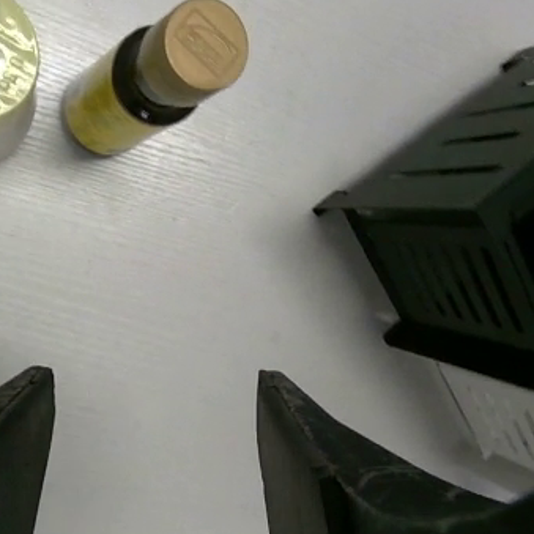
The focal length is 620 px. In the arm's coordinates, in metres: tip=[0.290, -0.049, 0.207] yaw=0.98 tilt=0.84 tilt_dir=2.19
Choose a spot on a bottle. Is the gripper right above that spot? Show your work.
Bottle: pixel (147, 85)
Where the gripper would land: (36, 304)
Error right in the picture ≈ 0.021 m
Error up in the picture ≈ 0.086 m
Picture right, in the arm's axes = (cos(yaw), sin(yaw)) = (cos(0.98), sin(0.98)) = (0.557, 0.830)
Picture up, in the arm's axes = (-sin(yaw), cos(yaw)) = (-0.830, 0.557)
Move = error right × picture right + error up × picture up = 0.021 × (0.557, 0.830) + 0.086 × (-0.830, 0.557) = (-0.060, 0.065) m
Target = tip + move = (0.290, -0.049) + (-0.060, 0.065) = (0.230, 0.016) m
Distance to move = √((-0.060)² + 0.065²) = 0.088 m
Lined up (within 0.02 m)? 0.088 ≥ 0.02, so no
